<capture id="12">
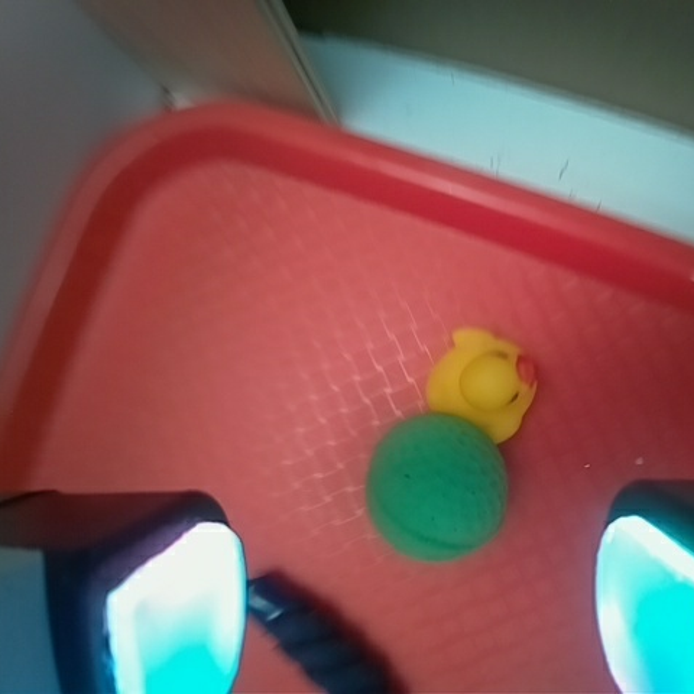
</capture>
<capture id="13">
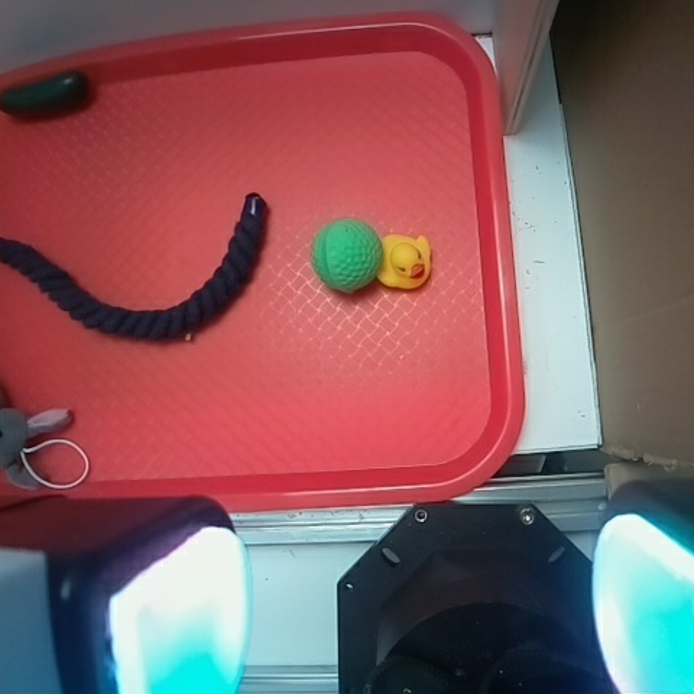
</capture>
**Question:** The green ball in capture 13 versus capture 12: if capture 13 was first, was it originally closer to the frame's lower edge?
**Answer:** no

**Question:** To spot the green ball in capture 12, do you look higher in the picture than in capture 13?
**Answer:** no

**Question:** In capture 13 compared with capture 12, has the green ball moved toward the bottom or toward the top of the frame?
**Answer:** toward the top

